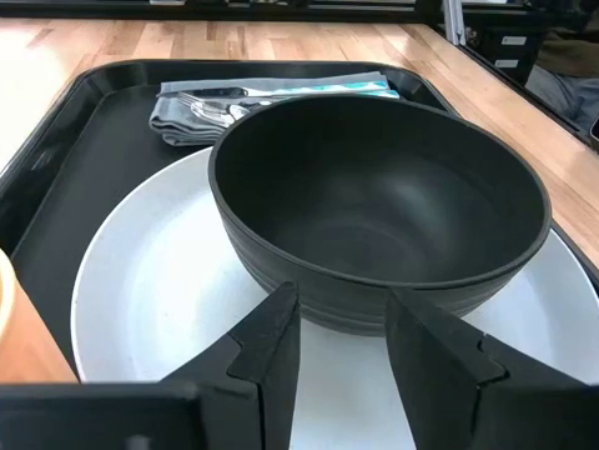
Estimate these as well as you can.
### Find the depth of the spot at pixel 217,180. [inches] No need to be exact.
approx. 6 inches

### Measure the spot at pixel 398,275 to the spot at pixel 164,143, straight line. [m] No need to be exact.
approx. 0.25 meters

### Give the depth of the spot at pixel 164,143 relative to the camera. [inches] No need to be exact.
approx. 14 inches

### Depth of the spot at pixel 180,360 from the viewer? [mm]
approx. 193 millimeters

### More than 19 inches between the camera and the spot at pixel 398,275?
nope

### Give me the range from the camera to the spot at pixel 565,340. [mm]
approx. 202 millimeters

